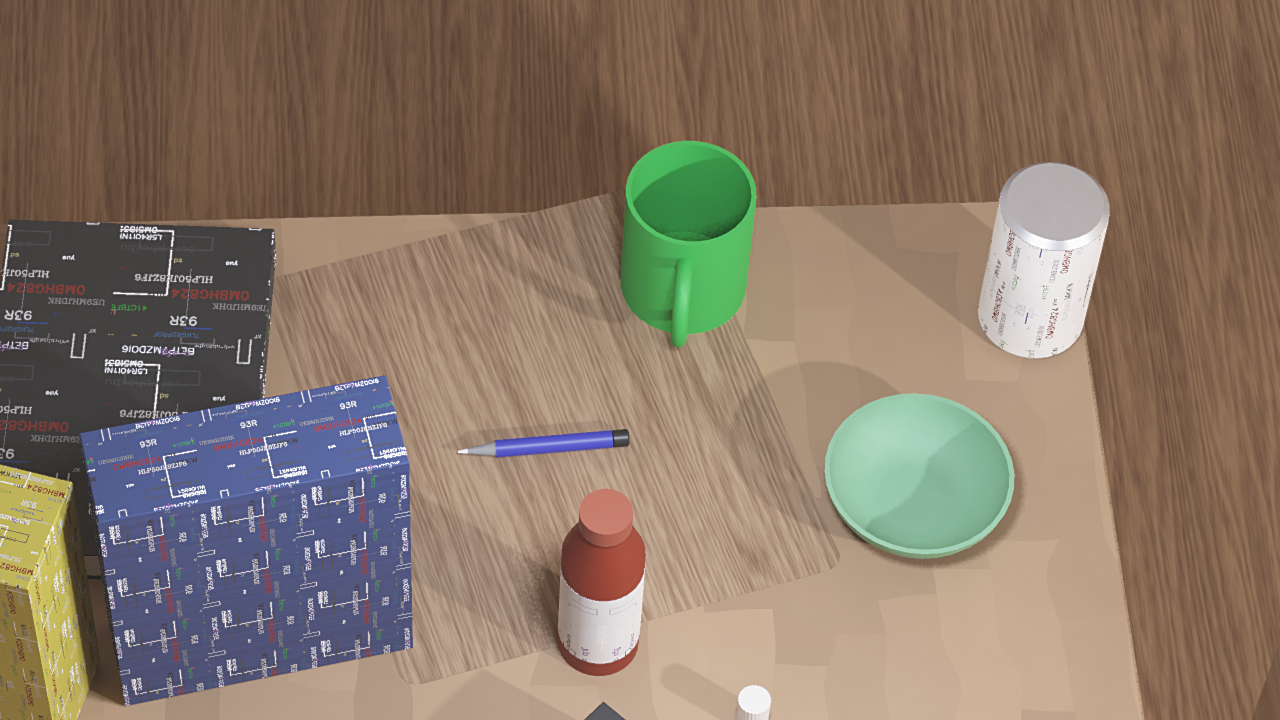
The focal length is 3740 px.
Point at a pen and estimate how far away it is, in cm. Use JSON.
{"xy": [552, 443], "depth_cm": 225.7}
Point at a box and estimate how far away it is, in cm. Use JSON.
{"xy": [253, 538], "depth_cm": 204.1}
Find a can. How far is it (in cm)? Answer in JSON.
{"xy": [1043, 259], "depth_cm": 222.9}
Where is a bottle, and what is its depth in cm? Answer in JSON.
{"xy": [601, 586], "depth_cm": 209.6}
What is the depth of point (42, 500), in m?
2.005
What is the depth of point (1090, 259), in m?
2.243
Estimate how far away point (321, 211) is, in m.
3.525
